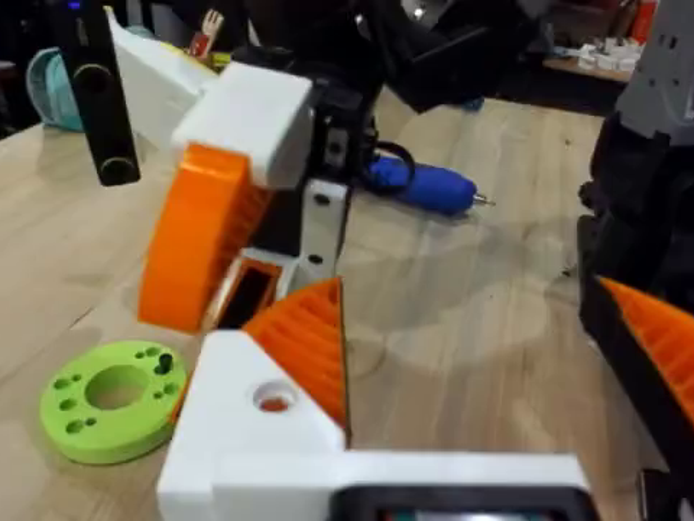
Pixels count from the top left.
How far apart are the white holder near (262, 420) and the point at (311, 322) in real space, point to point? Tell me briefly.
Answer: Close to 4.3 cm.
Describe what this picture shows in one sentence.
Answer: A robot gripper with white and orange ribbed parts is seen over a light wooden table, with a lime green ring-shaped part with holes on the left and a blue tool with a metal tip further back.
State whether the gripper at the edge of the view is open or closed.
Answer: Open
Which is closest to the camera between the point at (365, 29) and the white holder near (262, 420)? Tell me briefly.
Answer: It looks like the white holder near (262, 420) is nearer.
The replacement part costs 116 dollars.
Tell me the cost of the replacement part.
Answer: 116 dollars
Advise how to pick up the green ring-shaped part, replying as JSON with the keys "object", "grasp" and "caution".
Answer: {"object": "green ring-shaped part", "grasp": "grip it by its outer rim from opposite sides, or pinch the ring wall through the centre hole", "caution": "avoid knocking the small dark peg standing on its top"}
